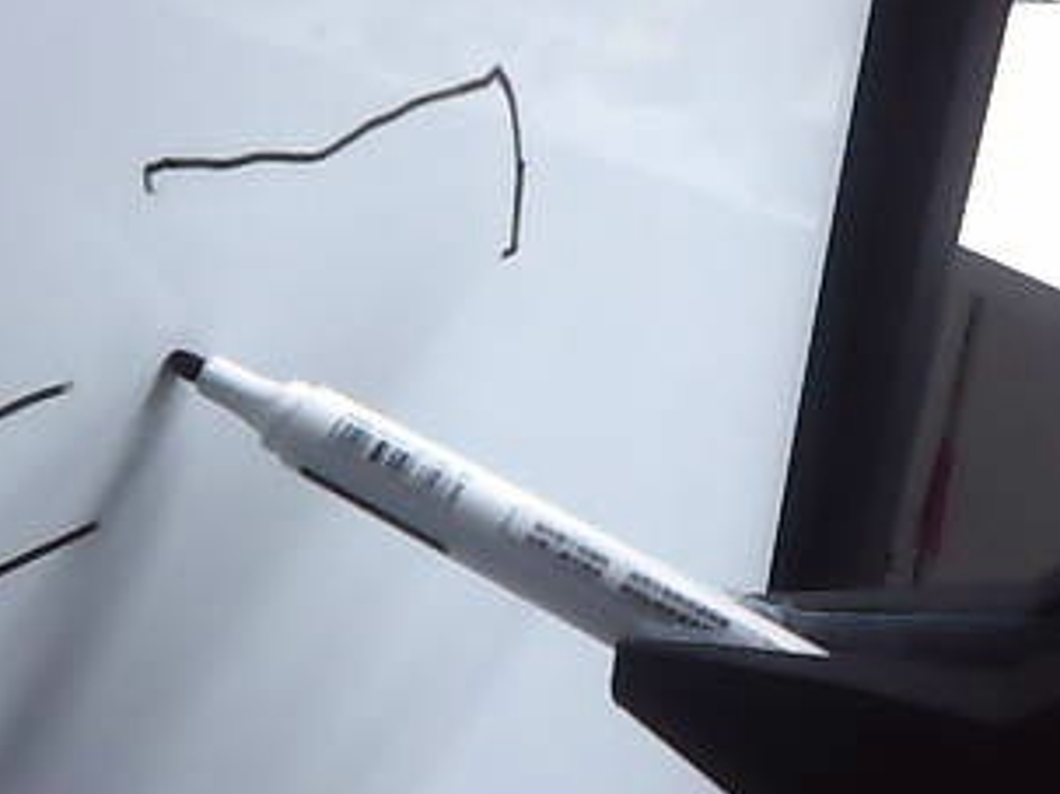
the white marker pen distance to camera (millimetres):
253
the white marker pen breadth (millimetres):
14
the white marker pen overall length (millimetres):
102
